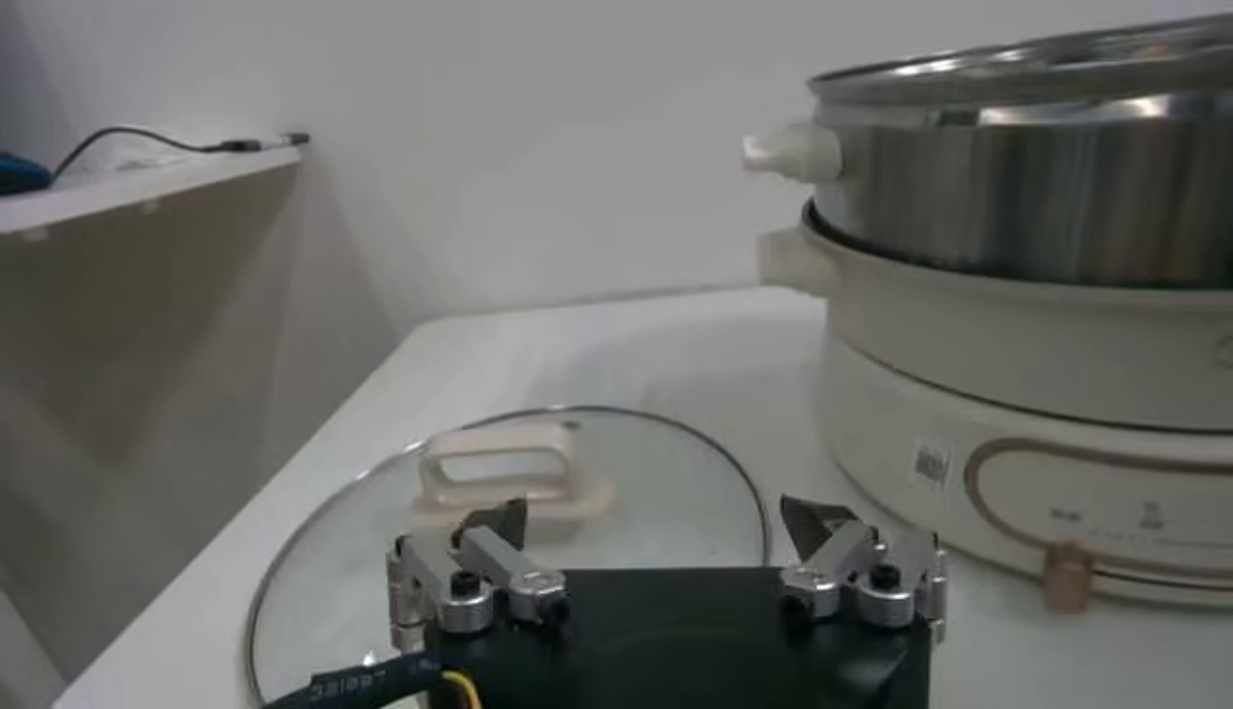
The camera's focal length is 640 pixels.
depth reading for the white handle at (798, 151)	0.300 m
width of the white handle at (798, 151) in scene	0.046 m
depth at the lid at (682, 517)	0.360 m
